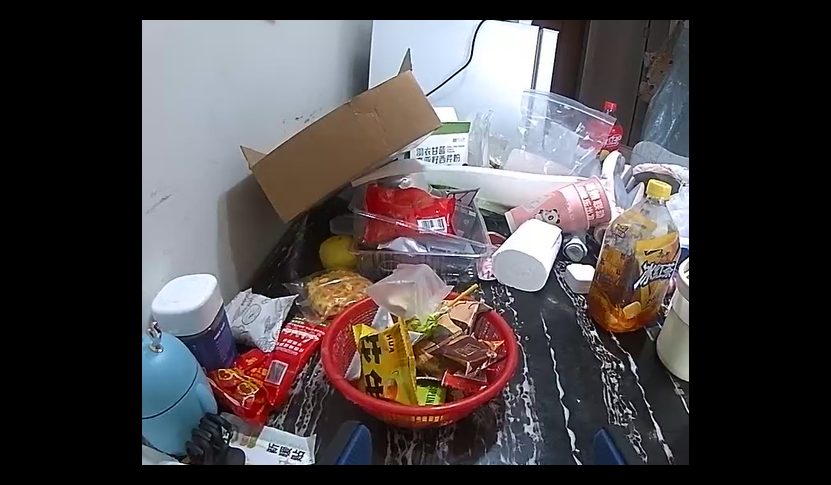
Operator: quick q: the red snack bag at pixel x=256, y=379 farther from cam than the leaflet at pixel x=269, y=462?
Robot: yes
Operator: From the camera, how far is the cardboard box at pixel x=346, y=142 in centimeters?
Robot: 46.6 cm
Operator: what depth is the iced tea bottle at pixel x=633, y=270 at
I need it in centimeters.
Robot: 40.4 cm
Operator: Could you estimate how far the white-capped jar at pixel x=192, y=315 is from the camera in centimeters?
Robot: 31.9 cm
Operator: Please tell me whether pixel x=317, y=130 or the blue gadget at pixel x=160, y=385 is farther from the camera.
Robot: pixel x=317, y=130
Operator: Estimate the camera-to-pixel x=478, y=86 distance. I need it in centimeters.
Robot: 102.3 cm
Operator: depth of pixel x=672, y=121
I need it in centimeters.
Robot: 181.0 cm
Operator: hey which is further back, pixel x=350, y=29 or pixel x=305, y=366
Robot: pixel x=350, y=29
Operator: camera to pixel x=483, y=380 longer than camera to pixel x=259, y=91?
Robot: no
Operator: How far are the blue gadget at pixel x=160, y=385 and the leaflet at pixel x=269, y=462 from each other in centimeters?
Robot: 11.2 cm
